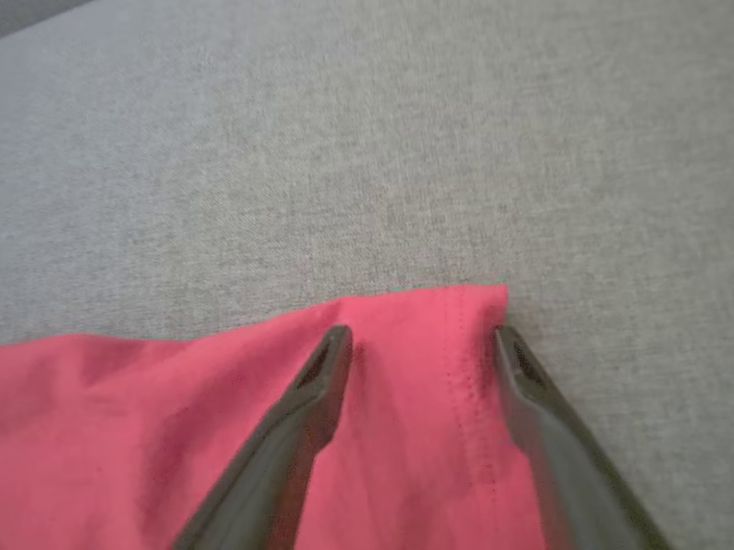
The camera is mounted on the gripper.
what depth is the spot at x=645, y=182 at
approx. 12.4 cm
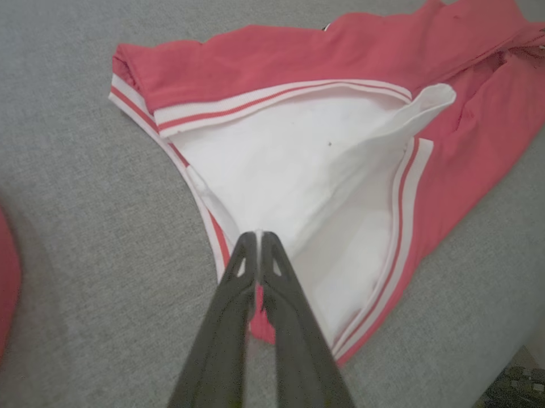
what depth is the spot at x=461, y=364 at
approx. 17.0 cm
